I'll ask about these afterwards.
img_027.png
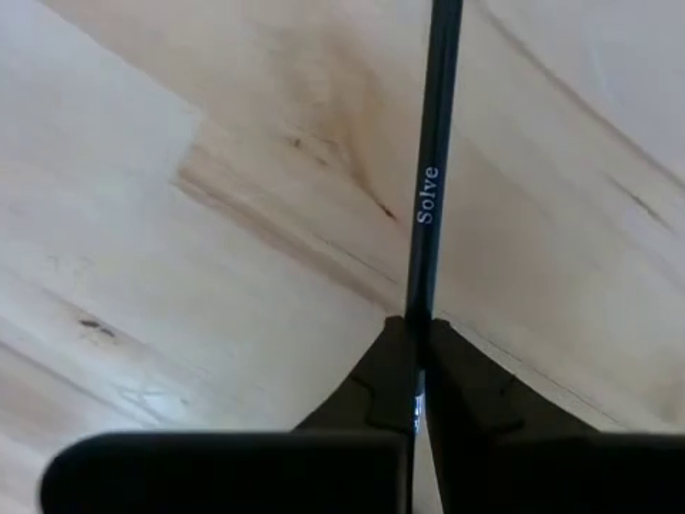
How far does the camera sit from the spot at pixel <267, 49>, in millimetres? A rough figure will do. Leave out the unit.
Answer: 109
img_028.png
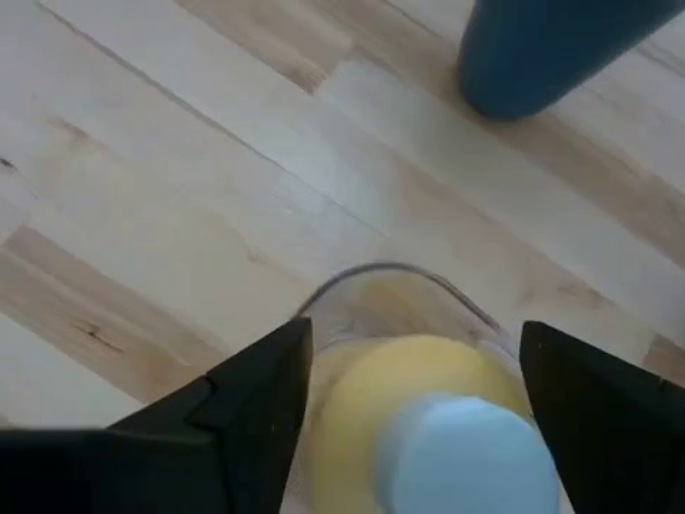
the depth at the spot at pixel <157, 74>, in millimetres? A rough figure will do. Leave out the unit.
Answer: 252
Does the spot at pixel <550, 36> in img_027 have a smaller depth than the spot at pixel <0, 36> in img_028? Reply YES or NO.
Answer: YES
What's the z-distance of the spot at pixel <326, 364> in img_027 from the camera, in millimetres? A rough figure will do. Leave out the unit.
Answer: 136
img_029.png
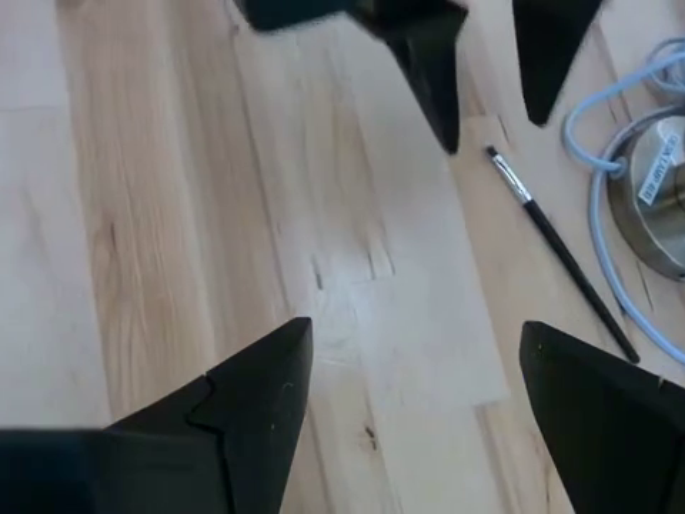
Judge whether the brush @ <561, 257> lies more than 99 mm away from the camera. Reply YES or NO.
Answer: YES
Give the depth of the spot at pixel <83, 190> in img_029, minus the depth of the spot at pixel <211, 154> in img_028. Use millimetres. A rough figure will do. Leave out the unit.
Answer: -38
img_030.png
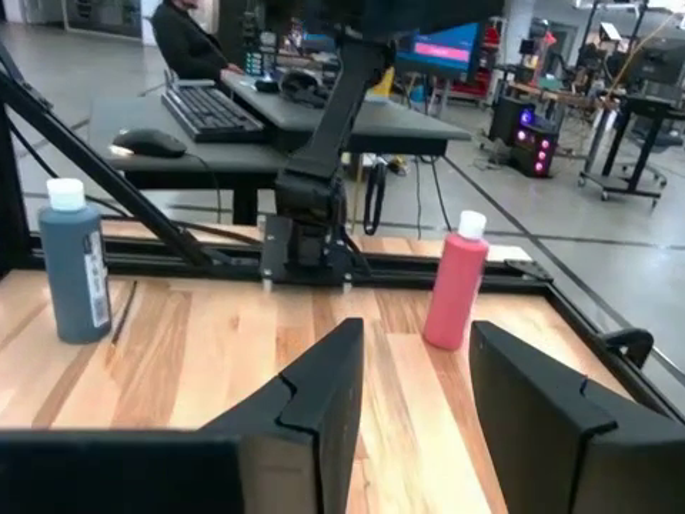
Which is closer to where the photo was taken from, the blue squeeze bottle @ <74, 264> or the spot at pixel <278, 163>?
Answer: blue squeeze bottle @ <74, 264>
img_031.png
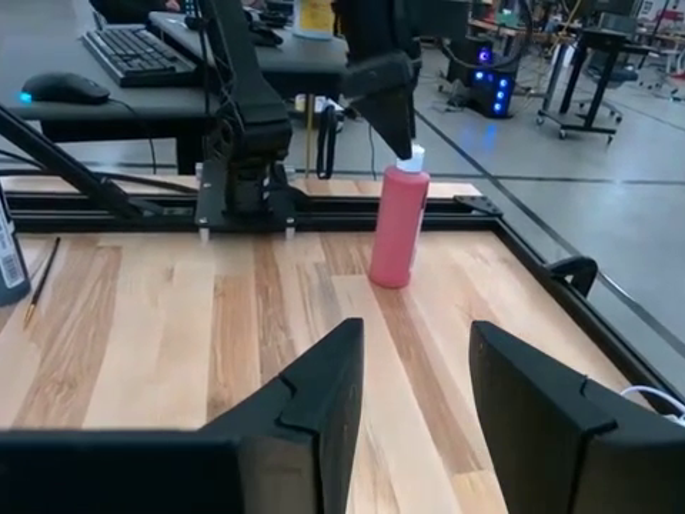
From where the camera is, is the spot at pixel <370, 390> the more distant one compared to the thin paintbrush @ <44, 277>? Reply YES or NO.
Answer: NO
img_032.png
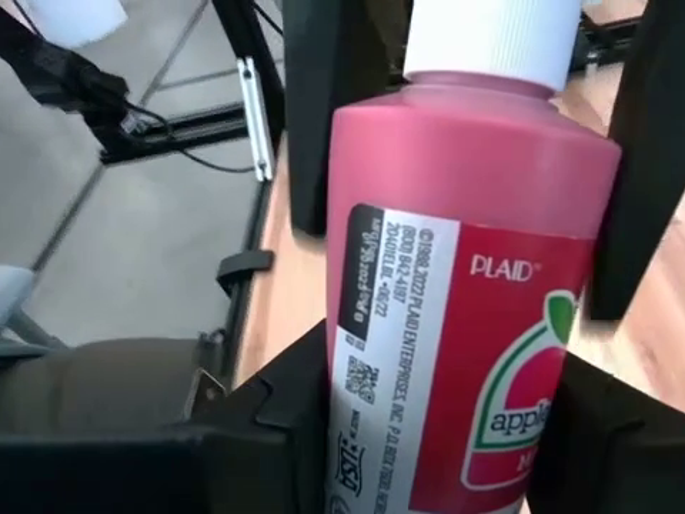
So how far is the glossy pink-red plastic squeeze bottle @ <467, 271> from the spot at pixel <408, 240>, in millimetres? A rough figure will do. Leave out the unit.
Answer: 9
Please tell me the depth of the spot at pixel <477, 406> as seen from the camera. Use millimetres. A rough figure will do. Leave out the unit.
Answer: 69
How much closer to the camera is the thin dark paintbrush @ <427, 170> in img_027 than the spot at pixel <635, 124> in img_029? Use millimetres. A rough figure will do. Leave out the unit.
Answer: 179
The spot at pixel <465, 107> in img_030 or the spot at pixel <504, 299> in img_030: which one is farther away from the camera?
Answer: spot at pixel <465, 107> in img_030
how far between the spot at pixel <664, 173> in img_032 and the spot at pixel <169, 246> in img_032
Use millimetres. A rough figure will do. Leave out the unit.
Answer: 1944
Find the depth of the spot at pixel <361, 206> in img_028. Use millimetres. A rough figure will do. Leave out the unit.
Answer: 249
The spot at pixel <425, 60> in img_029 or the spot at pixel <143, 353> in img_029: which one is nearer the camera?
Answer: spot at pixel <425, 60> in img_029
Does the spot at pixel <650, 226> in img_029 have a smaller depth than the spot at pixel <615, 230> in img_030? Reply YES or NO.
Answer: YES
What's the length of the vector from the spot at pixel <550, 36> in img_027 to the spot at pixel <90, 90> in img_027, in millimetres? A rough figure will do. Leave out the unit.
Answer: 110
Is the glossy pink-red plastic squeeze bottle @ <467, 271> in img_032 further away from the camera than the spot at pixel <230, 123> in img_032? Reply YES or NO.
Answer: NO
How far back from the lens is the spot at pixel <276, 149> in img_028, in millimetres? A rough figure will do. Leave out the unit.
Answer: 251
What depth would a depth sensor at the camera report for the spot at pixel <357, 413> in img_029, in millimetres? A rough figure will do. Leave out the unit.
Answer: 209
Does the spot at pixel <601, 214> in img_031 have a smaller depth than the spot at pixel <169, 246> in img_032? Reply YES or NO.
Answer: NO
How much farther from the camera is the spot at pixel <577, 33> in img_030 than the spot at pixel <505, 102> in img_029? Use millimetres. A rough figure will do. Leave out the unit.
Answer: 4440
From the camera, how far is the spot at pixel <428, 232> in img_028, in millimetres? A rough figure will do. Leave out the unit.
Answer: 250
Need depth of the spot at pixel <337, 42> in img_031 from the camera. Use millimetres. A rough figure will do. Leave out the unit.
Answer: 1215
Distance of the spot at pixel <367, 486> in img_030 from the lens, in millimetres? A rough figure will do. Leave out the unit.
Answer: 373
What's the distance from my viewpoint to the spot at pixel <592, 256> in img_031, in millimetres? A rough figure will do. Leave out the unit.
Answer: 2549
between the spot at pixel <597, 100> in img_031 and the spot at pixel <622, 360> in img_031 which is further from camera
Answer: spot at pixel <597, 100> in img_031
